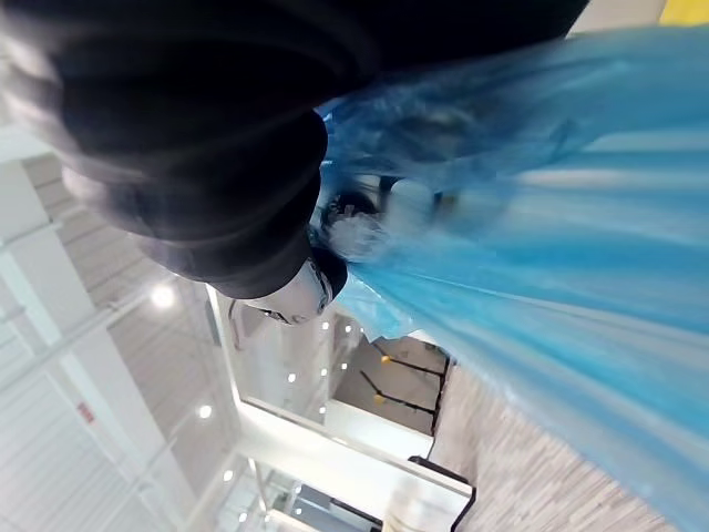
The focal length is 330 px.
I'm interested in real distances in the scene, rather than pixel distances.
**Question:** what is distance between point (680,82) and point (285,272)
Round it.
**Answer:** about 9 cm

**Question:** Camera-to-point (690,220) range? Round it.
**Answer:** about 8 cm

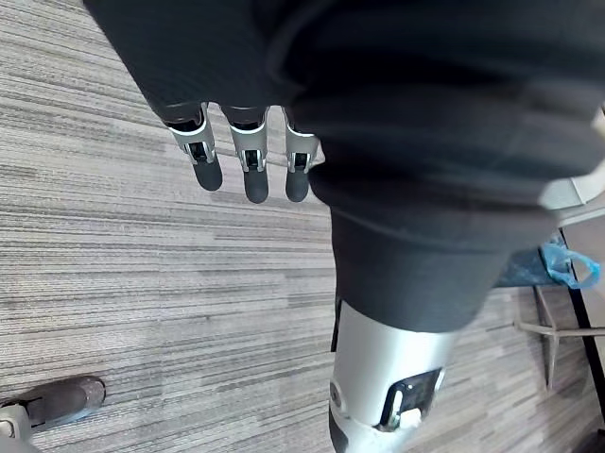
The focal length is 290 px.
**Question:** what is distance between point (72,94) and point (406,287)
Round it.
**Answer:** about 72 cm

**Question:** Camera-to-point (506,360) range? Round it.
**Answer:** about 109 cm

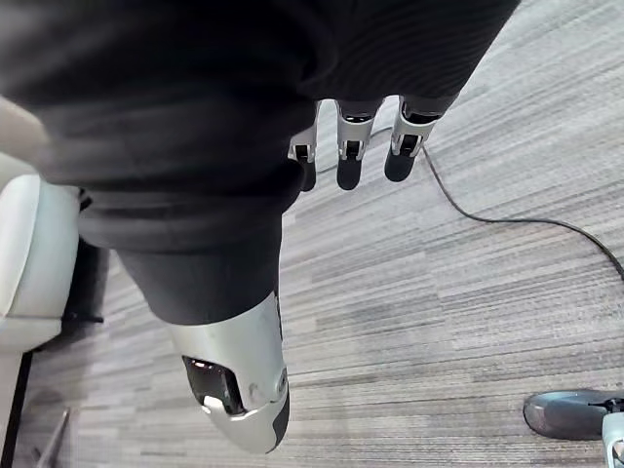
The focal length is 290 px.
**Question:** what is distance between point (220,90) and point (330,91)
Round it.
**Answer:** about 4 cm

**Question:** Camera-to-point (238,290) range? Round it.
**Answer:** about 6 cm

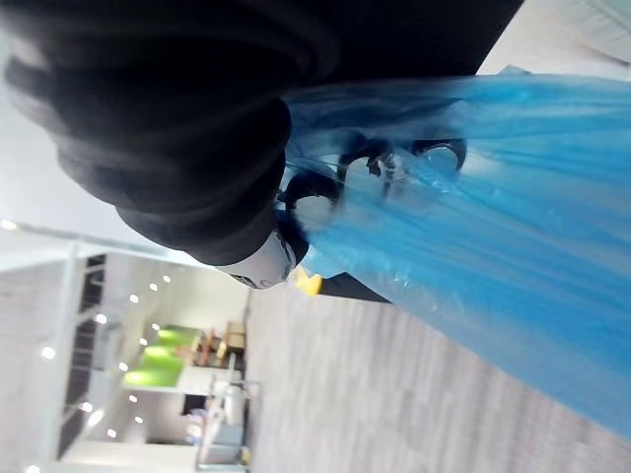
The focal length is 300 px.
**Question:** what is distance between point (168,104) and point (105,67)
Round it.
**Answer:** about 2 cm

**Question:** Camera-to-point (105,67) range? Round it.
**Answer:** about 10 cm

